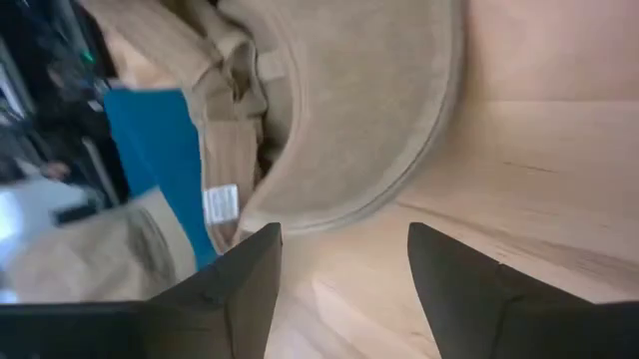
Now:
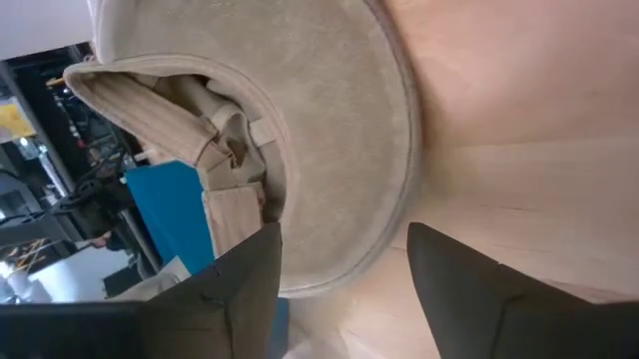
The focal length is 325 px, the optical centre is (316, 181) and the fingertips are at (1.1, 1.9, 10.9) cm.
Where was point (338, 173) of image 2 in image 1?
[357, 115]
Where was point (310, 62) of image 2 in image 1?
out of view
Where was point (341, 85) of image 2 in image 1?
[381, 19]
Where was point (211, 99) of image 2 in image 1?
[220, 21]
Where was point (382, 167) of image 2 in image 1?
[411, 111]
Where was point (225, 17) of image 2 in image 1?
out of view
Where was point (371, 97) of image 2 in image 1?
[414, 35]
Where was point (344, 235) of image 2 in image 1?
[354, 179]
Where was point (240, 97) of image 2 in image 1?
[255, 22]
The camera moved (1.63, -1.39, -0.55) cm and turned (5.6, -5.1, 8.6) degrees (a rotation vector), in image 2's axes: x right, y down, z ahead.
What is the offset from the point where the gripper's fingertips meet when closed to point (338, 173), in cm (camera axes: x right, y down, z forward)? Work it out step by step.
In image 1: (357, 115)
Lens distortion: small
Without the rotation = (357, 115) rotated by (-5.6, 5.1, -8.6) degrees = (378, 139)
Disparity in x = 378 - 338 = 40 px
Pixels from centre = 378 - 316 = 62 px
Depth = (focal length * move right - pixels from centre * move ahead) / disparity = (325 * 1.63 - 62 * (-0.55)) / 40 = (529.75 - (-34.1)) / 40 = 563.85 / 40 = 14.1 cm
Right of the camera = (x - centre x) * depth / focal length = (338 - 316) * 14.1 / 325 = 1.0 cm
Down from the camera = (y - centre y) * depth / focal length = (173 - 181) * 14.1 / 325 = -0.3 cm
From the fingertips = (right, down, depth) - fingertips = (1.0, -0.3, 14.1) - (1.1, 1.9, 10.9) = (-0.1, -2.2, 3.2) cm
If I closed now, would that point be between the fingertips? no
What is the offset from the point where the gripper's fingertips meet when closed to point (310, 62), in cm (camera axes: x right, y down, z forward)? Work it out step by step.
In image 1: out of view, so can't triangulate
Depth by eye ≈ 12.9 cm
Right of the camera = (x - centre x) * depth / focal length = (310 - 316) * 12.9 / 325 = -0.2 cm
Down from the camera = (y - centre y) * depth / focal length = (62 - 181) * 12.9 / 325 = -4.7 cm
From the fingertips = (right, down, depth) - fingertips = (-0.2, -4.7, 12.9) - (1.1, 1.9, 10.9) = (-1.3, -6.6, 2.0) cm
If I closed now, would that point be between the fingertips? no
